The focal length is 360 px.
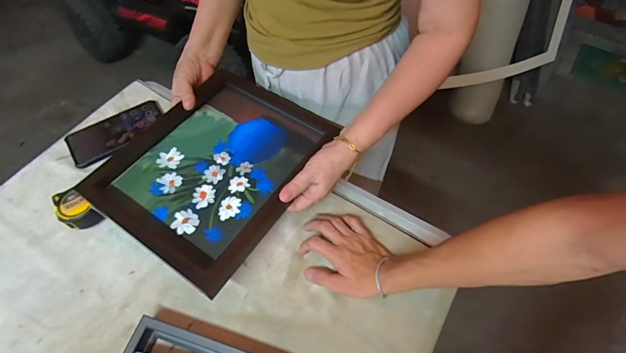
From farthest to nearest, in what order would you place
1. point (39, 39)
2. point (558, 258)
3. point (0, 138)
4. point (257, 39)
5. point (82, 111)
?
point (39, 39)
point (82, 111)
point (0, 138)
point (257, 39)
point (558, 258)

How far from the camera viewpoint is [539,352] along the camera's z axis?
1.129m

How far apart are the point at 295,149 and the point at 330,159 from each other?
108 mm

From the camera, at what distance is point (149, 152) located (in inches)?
22.48

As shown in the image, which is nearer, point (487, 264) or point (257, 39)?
point (487, 264)

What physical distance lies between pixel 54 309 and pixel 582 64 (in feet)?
7.598

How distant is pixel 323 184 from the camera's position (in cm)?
49.6

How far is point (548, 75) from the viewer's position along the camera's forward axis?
1.765 metres

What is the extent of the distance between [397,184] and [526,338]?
66.1 cm

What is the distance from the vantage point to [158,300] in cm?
50.9

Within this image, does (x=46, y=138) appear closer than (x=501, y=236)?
No

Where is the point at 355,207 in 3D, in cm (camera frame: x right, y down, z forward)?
(6.8, 4.9, 57.7)

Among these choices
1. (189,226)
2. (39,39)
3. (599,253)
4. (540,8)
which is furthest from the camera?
(39,39)

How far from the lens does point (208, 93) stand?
637mm

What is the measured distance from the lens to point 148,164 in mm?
558

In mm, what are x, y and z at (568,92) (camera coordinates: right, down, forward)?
(1266, -416, 1778)

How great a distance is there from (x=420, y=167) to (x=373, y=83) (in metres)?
0.940

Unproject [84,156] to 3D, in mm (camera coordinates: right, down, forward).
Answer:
(-393, -34, 616)

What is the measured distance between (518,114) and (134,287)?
1.737 metres

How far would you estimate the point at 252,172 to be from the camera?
0.551 m

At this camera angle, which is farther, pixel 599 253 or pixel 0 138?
pixel 0 138

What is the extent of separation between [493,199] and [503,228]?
3.955 ft

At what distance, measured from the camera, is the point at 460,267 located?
1.283ft
